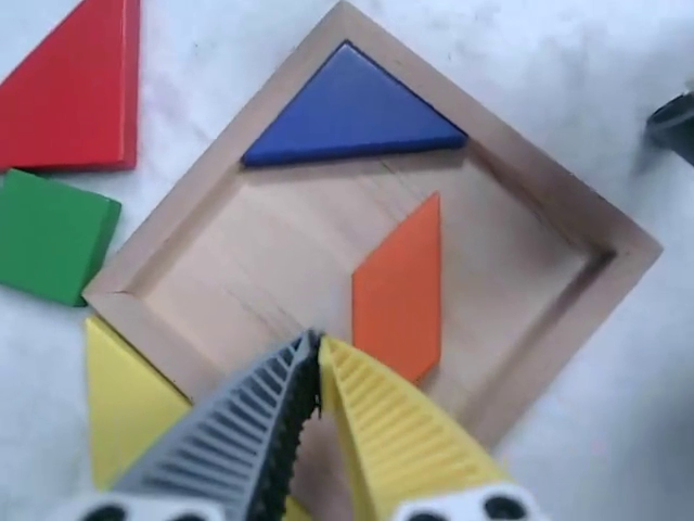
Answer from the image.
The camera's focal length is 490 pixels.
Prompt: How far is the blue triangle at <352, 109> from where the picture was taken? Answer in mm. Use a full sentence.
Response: From the viewpoint of this photo, the blue triangle at <352, 109> is 149 mm away.

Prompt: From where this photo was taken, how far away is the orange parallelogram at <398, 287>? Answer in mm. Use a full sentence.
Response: The orange parallelogram at <398, 287> sits 149 mm from the camera.

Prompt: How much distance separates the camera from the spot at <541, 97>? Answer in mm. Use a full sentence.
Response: The spot at <541, 97> sits 154 mm from the camera.

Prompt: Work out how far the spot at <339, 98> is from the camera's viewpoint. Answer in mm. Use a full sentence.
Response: The camera sees the spot at <339, 98> at a depth of 150 mm.

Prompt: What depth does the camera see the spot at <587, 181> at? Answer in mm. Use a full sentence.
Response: The estimated depth of the spot at <587, 181> from the camera is 151 mm.

